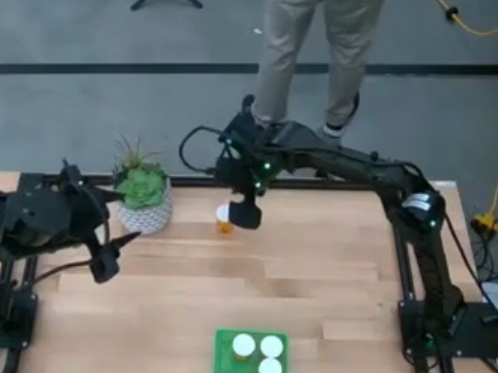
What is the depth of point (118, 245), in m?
0.723
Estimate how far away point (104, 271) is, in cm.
69.7
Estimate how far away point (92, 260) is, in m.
0.715
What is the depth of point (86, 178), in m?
0.736
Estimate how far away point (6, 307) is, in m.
0.933
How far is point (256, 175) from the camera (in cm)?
92.0
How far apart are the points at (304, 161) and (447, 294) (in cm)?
37.2
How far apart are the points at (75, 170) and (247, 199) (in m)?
0.369
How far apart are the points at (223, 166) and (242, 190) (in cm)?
6.4
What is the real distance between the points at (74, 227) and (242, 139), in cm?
36.9
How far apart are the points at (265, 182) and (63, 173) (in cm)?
39.1
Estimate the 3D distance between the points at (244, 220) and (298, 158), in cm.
17.9
